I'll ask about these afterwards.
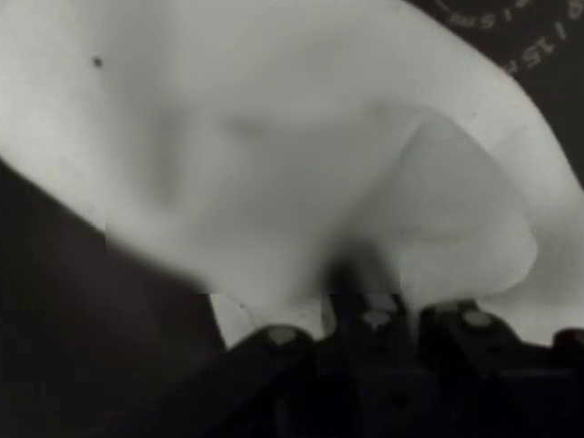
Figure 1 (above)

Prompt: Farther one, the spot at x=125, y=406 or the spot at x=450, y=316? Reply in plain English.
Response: Comparing how far the spot at x=125, y=406 and the spot at x=450, y=316 are from the camera, the farther is the spot at x=125, y=406.

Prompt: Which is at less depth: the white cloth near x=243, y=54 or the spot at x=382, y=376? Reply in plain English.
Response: Between the white cloth near x=243, y=54 and the spot at x=382, y=376, the one closer to the camera is the spot at x=382, y=376.

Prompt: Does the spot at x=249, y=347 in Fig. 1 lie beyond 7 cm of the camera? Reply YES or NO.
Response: YES.

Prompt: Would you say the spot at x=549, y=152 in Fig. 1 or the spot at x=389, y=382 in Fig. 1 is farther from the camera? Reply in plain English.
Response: Of the pair the spot at x=549, y=152 in Fig. 1 and the spot at x=389, y=382 in Fig. 1, the one farther out is the spot at x=549, y=152 in Fig. 1.

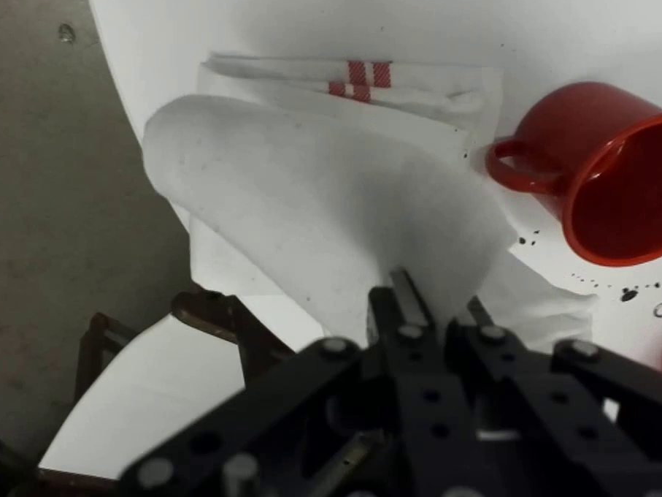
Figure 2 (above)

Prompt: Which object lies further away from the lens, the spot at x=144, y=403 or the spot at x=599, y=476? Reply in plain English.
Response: Of the spot at x=144, y=403 and the spot at x=599, y=476, the one with the larger depth is the spot at x=144, y=403.

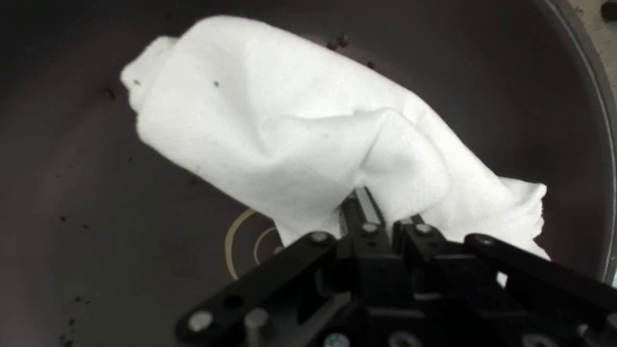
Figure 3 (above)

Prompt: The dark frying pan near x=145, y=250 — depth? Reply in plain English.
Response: Measured from the camera, the dark frying pan near x=145, y=250 is 17.7 cm away.

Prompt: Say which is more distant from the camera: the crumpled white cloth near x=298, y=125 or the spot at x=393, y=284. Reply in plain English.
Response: In this photo, of the crumpled white cloth near x=298, y=125 and the spot at x=393, y=284, the more distant one is the crumpled white cloth near x=298, y=125.

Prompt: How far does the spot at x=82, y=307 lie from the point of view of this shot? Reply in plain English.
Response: The z-distance from the camera to the spot at x=82, y=307 is 17.7 cm.

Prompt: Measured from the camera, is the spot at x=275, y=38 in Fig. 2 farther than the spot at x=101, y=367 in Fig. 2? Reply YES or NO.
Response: NO.

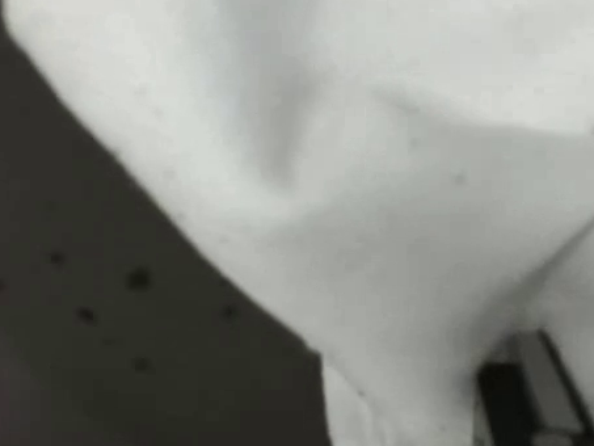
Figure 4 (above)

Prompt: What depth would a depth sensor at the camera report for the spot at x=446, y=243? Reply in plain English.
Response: From the lens, the spot at x=446, y=243 is about 15.1 cm away.

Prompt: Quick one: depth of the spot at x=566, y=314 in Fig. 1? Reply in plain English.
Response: Along the camera's viewing axis, the spot at x=566, y=314 in Fig. 1 is 16.4 cm out.

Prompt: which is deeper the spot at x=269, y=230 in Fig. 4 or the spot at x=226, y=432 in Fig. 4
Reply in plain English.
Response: Of the spot at x=269, y=230 in Fig. 4 and the spot at x=226, y=432 in Fig. 4, the one sitting further away is the spot at x=226, y=432 in Fig. 4.

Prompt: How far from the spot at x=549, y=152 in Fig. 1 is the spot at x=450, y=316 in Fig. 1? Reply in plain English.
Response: In the real scene, the spot at x=450, y=316 in Fig. 1 and the spot at x=549, y=152 in Fig. 1 are separated by 4.9 cm, point to point.

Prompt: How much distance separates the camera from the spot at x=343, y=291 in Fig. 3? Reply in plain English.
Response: The z-distance from the camera to the spot at x=343, y=291 in Fig. 3 is 12.6 cm.

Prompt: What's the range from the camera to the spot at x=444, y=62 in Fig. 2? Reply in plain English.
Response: The distance from the camera to the spot at x=444, y=62 in Fig. 2 is 32.2 cm.

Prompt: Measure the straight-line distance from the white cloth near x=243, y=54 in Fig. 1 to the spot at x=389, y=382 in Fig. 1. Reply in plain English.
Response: Measured point to point, the white cloth near x=243, y=54 in Fig. 1 and the spot at x=389, y=382 in Fig. 1 are 7.6 cm apart.

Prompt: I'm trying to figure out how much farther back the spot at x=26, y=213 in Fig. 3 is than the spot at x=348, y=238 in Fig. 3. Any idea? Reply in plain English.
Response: The spot at x=26, y=213 in Fig. 3 is more remote from the camera than the spot at x=348, y=238 in Fig. 3 by 2.8 cm.

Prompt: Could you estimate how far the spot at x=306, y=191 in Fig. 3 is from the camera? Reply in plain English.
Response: The distance between the lens and the spot at x=306, y=191 in Fig. 3 is 14.9 cm.

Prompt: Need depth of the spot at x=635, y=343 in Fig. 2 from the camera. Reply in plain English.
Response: The spot at x=635, y=343 in Fig. 2 lies at roughly 48.7 cm from the camera.

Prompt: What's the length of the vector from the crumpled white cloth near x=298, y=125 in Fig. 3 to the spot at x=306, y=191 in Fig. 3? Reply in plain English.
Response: Straight-line distance, the crumpled white cloth near x=298, y=125 in Fig. 3 to the spot at x=306, y=191 in Fig. 3: 2.8 cm.

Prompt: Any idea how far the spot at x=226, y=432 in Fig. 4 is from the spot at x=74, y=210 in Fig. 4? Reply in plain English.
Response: The actual distance between the spot at x=226, y=432 in Fig. 4 and the spot at x=74, y=210 in Fig. 4 is close to 5.7 cm.

